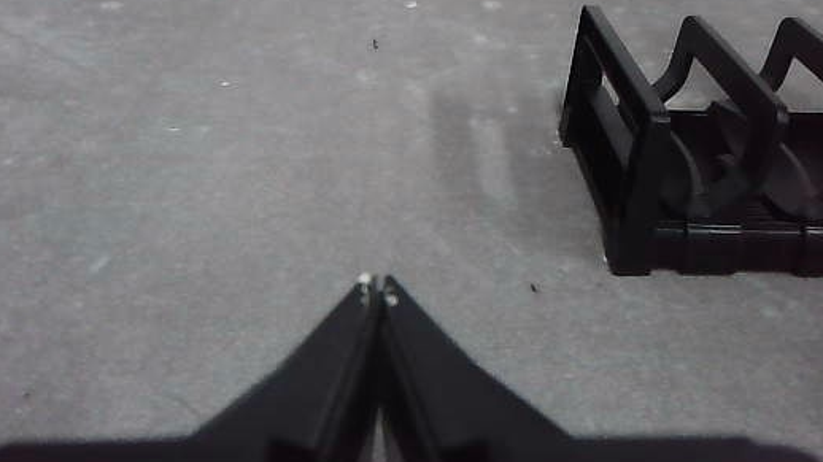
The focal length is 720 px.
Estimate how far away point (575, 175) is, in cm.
37.4
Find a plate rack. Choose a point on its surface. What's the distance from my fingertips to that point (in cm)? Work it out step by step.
Where the fingertips would meet: pixel (376, 300), depth ≈ 13.3 cm
Plate rack: pixel (715, 154), depth ≈ 37.3 cm
Ahead = object depth - fingertip depth = 37.3 - 13.3 = 24.0 cm
Right of the fingertips ≈ 17.4 cm
Down from the fingertips ≈ -2.7 cm
Straight-line distance = √(ahead² + right² + down²) = √(24.0² + 17.4² + (-2.7)²) = 29.8 cm
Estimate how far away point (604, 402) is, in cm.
25.6
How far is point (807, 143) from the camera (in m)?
0.381
